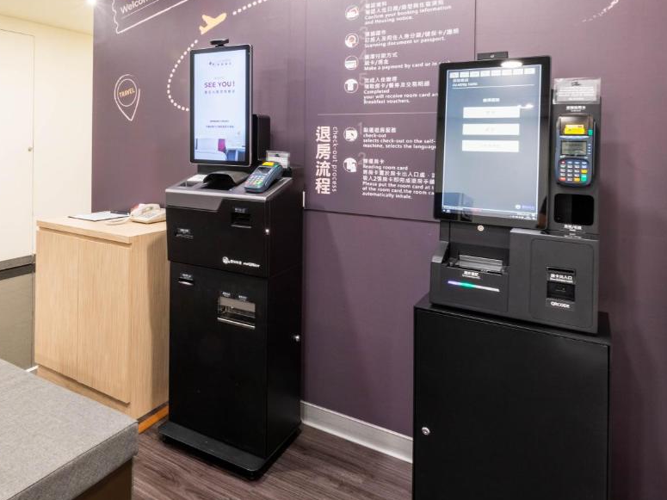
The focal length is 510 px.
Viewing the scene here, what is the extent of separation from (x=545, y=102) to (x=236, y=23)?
5.97 feet

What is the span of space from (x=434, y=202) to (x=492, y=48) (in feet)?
2.43

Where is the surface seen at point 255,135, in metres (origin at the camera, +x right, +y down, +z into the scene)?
(-0.38, -0.56, 2.46)

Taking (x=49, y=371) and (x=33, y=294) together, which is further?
(x=33, y=294)

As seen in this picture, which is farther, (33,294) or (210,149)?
(33,294)

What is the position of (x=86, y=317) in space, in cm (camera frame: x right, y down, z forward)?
(-134, 36, 276)

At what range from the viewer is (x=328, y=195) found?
2.56 m

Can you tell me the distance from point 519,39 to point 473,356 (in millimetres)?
1267

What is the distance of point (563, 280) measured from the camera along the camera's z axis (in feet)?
5.22

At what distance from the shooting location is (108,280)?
8.65ft

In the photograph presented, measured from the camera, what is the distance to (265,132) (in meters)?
2.57

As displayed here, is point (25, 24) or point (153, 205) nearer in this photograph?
point (153, 205)

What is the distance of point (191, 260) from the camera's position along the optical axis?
7.95ft

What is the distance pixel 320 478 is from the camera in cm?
230

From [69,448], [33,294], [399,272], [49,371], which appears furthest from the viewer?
[33,294]

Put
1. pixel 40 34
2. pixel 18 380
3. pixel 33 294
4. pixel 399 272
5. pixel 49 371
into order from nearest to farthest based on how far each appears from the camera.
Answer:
pixel 18 380
pixel 399 272
pixel 49 371
pixel 33 294
pixel 40 34

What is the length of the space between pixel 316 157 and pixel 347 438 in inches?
57.0

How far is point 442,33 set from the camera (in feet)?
7.15

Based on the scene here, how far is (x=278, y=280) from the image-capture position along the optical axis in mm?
2354

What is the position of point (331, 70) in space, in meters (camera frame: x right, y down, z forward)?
(-0.01, -0.88, 2.49)

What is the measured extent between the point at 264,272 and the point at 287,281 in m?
0.23

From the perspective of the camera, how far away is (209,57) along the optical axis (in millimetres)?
2487

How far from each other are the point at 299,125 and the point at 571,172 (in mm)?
1444
